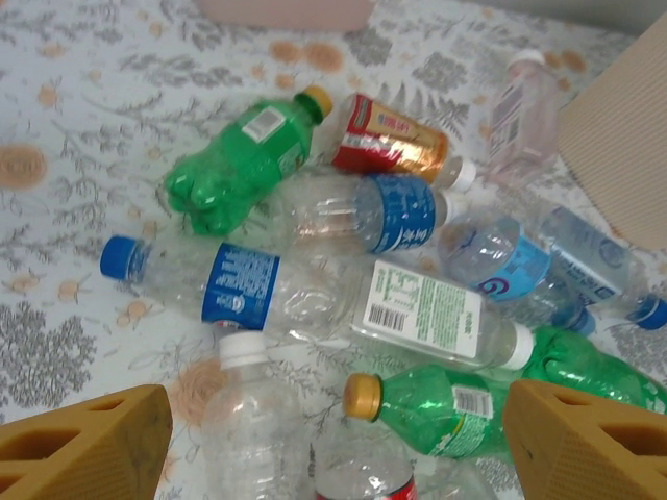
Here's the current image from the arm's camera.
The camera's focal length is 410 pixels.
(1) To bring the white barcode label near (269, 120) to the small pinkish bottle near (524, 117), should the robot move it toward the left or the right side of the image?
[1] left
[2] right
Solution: 2
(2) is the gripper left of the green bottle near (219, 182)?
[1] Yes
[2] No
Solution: 2
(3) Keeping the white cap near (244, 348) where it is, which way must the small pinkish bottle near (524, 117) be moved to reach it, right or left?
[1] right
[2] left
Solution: 2
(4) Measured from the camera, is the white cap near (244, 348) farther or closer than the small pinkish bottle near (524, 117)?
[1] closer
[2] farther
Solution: 1
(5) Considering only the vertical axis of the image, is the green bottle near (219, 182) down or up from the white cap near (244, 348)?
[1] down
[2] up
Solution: 2
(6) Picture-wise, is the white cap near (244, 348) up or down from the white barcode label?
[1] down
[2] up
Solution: 1
